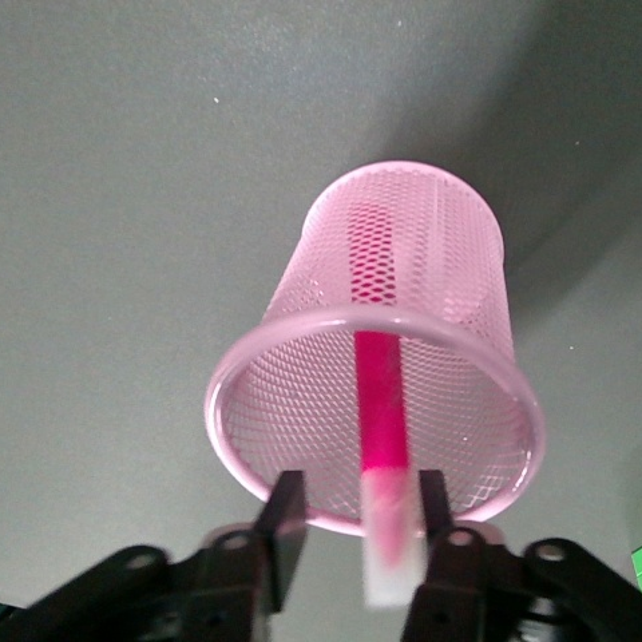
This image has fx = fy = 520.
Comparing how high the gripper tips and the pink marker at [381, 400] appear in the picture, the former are lower.
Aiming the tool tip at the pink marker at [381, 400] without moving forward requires 0.7 cm right and 4.2 cm up.
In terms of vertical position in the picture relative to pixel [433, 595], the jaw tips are further up.
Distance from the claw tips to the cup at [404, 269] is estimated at 8.4 cm.
